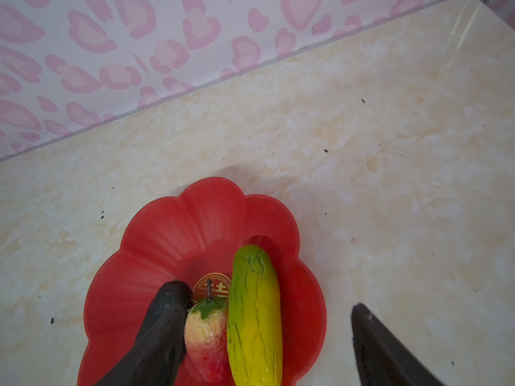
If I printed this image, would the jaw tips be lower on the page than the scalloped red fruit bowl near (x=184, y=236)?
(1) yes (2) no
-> 1
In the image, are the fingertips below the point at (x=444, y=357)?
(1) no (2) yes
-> 1
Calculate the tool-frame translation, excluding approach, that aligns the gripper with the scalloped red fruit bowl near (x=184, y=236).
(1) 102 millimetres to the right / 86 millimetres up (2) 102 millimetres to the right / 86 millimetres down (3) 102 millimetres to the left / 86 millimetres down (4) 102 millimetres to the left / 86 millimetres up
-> 3
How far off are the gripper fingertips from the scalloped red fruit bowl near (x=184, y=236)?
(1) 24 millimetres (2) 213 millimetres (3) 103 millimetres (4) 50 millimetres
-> 2
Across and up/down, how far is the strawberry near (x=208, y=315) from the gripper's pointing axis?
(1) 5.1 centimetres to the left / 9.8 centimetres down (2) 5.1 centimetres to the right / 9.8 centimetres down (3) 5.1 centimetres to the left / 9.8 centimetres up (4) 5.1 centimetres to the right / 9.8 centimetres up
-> 1
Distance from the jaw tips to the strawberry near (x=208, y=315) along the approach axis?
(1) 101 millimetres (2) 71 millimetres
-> 2
